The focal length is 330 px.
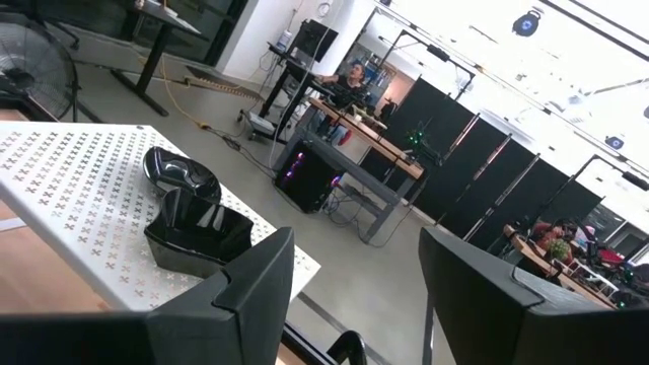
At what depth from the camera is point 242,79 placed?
17.503 feet

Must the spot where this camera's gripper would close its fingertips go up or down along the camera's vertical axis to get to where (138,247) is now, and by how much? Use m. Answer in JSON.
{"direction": "down", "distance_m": 0.038}

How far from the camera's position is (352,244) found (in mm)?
3055

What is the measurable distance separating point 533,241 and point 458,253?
3785mm

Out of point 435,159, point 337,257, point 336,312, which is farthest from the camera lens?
point 435,159

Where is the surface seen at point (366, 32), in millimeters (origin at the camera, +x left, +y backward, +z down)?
(-508, -4590, -2102)

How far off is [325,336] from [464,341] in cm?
194.2

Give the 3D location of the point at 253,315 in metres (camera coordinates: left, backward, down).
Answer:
(0.016, -0.066, 0.027)

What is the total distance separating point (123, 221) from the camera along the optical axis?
0.298m

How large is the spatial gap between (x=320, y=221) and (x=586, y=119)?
3.535 metres

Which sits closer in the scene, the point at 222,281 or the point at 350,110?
the point at 222,281

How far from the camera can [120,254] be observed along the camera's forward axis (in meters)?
0.265

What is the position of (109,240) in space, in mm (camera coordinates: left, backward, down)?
(184, -271, 48)

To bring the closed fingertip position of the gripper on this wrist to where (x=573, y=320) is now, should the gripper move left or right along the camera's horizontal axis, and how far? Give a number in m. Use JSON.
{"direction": "right", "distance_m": 0.025}

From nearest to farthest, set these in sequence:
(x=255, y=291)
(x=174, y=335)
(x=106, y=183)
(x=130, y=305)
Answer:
(x=174, y=335), (x=255, y=291), (x=130, y=305), (x=106, y=183)

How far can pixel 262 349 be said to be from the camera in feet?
0.238

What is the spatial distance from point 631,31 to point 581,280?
279.3 centimetres

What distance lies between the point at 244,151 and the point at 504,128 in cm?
344.2

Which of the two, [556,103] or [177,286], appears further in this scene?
[556,103]

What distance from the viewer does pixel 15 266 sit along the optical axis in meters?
0.349

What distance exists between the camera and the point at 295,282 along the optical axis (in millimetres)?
369

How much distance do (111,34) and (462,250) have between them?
14.987 feet

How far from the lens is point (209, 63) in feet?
16.778

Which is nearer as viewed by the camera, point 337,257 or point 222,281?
point 222,281

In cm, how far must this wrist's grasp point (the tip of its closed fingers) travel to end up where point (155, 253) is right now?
22.4

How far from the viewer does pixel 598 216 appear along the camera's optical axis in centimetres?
362.1

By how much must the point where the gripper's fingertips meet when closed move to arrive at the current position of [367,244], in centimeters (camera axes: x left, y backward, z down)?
(-35.8, -314.2, 59.3)
